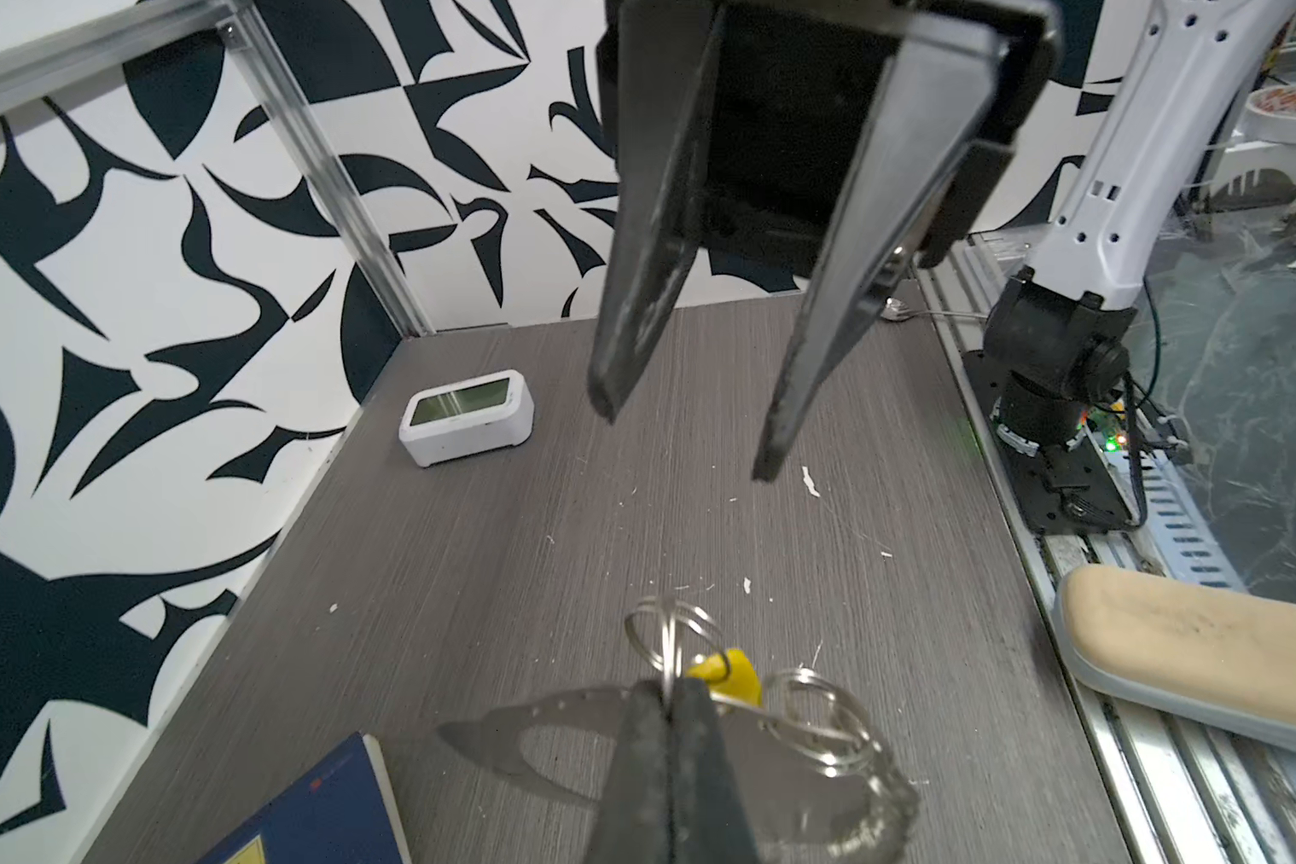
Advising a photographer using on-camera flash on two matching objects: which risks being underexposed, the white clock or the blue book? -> the white clock
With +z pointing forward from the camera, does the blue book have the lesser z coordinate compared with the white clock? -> yes
